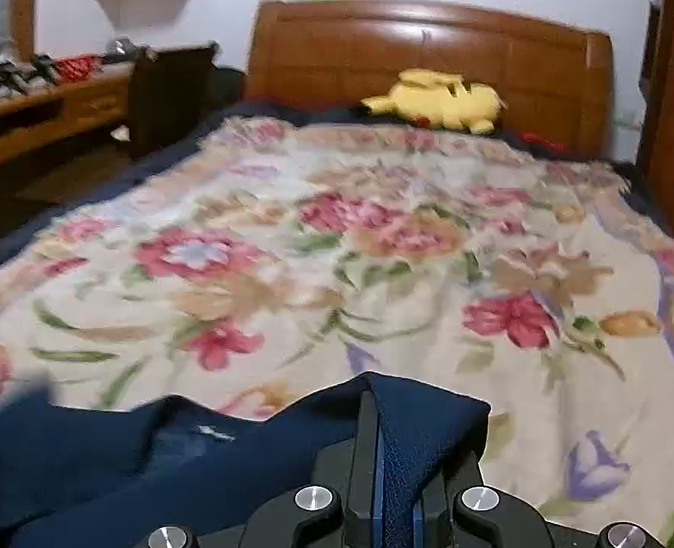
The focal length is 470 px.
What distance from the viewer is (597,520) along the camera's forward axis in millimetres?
283

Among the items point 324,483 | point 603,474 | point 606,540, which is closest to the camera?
point 606,540

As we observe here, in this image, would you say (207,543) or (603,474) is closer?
(207,543)

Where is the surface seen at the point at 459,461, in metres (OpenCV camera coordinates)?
(0.024, 0.039, 0.090)

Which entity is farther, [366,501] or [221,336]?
[221,336]

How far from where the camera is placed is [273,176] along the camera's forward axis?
1.033 m

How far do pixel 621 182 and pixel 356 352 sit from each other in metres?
1.060

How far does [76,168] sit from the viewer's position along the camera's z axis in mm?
1393

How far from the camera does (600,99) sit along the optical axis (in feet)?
5.026

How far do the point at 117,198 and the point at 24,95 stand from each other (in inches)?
26.06

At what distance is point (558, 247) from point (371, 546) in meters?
0.748

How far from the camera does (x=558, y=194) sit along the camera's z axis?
99.2 cm

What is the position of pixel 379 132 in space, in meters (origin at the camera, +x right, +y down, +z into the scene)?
(0.126, -0.441, 1.426)

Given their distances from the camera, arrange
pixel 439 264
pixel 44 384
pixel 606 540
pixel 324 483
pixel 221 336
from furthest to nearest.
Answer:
pixel 439 264 → pixel 221 336 → pixel 44 384 → pixel 324 483 → pixel 606 540

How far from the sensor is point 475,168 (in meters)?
1.167

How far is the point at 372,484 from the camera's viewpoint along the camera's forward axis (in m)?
0.079

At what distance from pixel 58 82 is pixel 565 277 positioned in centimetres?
160.1

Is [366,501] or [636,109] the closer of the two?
[366,501]

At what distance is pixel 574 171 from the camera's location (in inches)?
47.43

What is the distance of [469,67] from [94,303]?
5.131 ft

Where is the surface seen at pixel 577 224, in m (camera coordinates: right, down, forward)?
(0.458, -0.099, 0.820)

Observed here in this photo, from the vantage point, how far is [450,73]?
1.636 m

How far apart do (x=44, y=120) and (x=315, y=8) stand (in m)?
1.130
